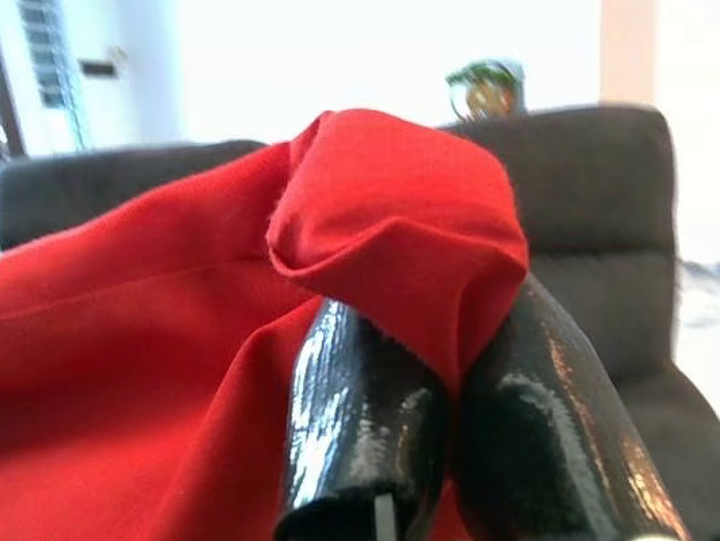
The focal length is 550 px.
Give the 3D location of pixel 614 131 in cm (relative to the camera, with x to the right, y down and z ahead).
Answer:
(38.4, -21.0, 82.1)

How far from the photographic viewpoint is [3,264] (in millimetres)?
105

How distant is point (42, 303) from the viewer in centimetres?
10.4

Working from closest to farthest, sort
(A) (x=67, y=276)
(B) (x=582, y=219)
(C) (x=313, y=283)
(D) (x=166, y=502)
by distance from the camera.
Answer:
(C) (x=313, y=283) → (D) (x=166, y=502) → (A) (x=67, y=276) → (B) (x=582, y=219)

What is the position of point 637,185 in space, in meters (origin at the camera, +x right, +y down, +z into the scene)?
(0.410, -0.125, 0.806)

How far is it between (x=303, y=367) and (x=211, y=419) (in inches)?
1.15

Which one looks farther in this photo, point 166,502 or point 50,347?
point 50,347

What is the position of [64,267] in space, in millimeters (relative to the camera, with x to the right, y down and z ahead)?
(-55, -1, 103)

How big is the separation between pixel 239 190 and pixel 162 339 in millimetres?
32

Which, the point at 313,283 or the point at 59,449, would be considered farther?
the point at 59,449

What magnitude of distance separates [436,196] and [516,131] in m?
0.86

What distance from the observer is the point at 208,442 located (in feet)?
0.27

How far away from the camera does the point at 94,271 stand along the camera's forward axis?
10.2 cm

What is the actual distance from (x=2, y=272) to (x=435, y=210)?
8.9 cm

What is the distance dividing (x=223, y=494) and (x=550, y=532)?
0.04 meters

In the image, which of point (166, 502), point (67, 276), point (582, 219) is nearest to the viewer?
point (166, 502)

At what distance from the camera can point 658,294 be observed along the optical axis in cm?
82.3

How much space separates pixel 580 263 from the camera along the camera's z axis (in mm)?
841

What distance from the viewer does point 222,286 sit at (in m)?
0.10

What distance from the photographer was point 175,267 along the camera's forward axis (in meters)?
0.10

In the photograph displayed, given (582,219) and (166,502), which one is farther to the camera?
(582,219)

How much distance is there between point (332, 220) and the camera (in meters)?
0.06

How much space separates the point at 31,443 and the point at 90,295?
32mm
